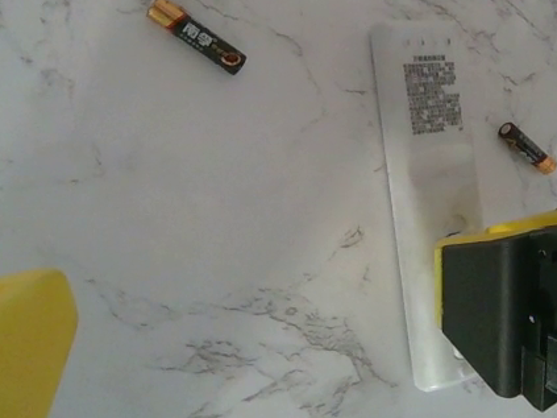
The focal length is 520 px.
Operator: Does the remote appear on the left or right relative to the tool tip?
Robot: right
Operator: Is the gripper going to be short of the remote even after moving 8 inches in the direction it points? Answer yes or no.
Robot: No
